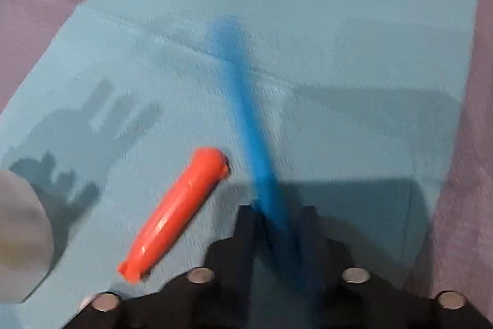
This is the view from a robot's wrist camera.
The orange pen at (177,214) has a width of 15 millimeters.
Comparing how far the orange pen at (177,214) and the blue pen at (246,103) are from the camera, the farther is the blue pen.
